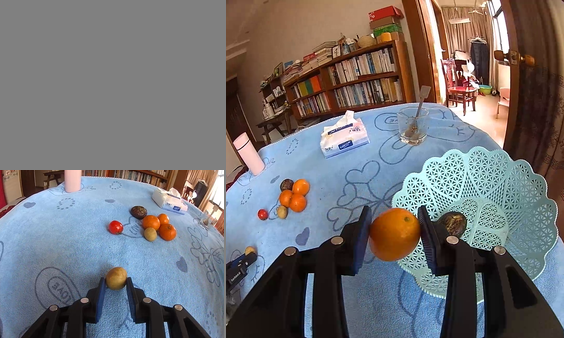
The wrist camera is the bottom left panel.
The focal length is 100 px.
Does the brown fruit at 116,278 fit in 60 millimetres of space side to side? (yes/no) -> yes
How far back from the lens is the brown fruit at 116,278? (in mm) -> 111
